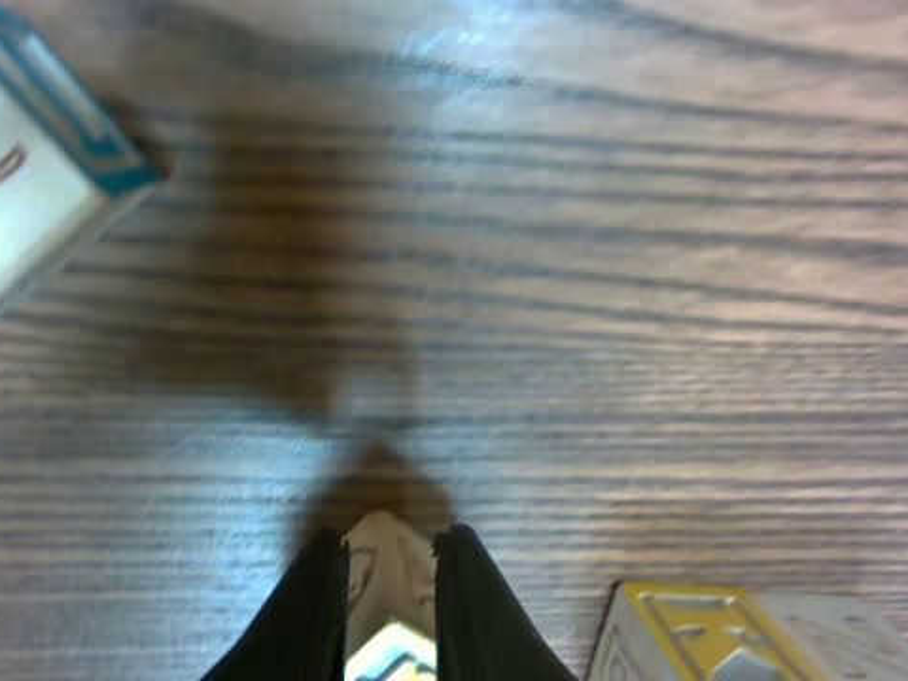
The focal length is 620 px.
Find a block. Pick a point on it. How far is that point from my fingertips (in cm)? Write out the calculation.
Where the fingertips would meet: pixel (378, 559), depth ≈ 9.5 cm
Block: pixel (687, 632), depth ≈ 11.9 cm
Ahead = object depth − fingertip depth = 11.9 − 9.5 = 2.4 cm
Right of the fingertips ≈ 6.0 cm
Down from the fingertips ≈ 2.3 cm
Total distance = √(ahead² + right² + down²) = √(2.4² + 6.0² + 2.3²) = 6.9 cm
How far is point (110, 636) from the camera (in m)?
0.12
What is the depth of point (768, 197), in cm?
10.8
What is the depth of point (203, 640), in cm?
12.6
